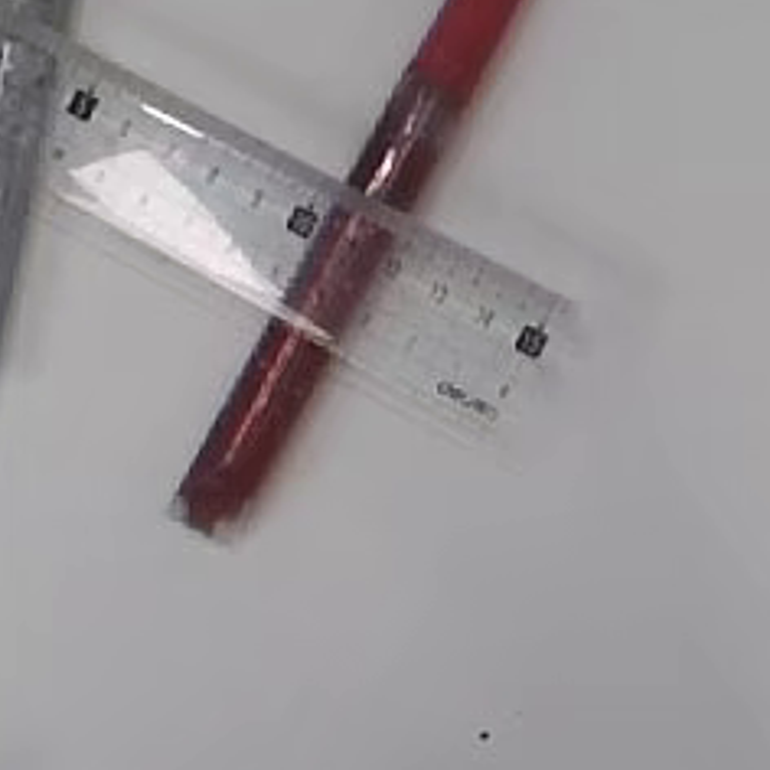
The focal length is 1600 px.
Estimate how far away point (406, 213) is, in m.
0.31
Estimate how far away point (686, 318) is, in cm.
31.0
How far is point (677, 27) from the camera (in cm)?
31.2
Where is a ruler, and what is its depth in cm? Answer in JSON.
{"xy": [461, 337], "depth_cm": 30.4}
